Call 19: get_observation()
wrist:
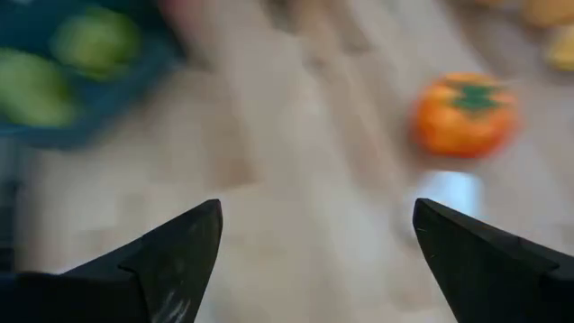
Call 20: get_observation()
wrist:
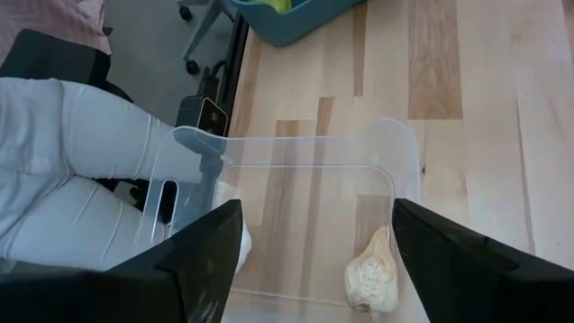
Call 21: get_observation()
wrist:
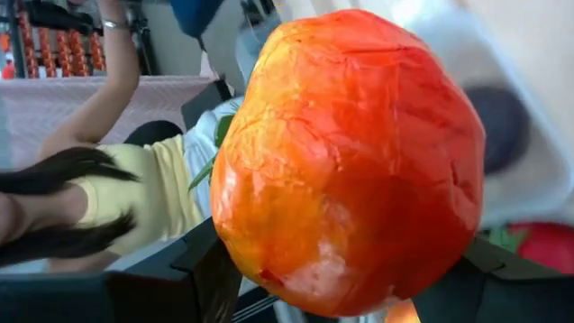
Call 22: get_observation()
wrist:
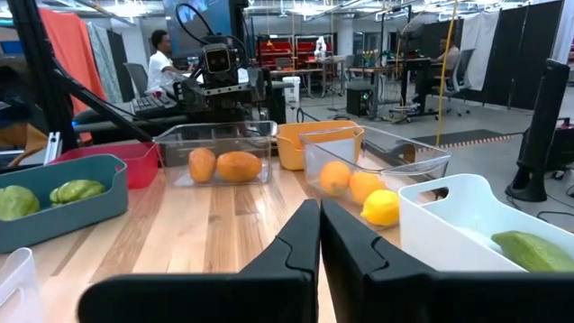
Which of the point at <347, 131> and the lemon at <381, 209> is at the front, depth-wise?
The lemon at <381, 209> is in front.

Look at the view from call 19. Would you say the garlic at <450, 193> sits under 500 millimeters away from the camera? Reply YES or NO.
YES

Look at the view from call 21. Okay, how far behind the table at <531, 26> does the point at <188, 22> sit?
Close to 1347 millimeters.

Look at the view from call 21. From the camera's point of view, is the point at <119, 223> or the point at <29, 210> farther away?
The point at <119, 223> sits farther back.

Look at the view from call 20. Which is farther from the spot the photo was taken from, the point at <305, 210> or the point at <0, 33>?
I think the point at <0, 33>.

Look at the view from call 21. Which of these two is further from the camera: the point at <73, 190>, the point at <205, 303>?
It's the point at <73, 190>.

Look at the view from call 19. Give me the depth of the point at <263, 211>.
Close to 277 millimeters.

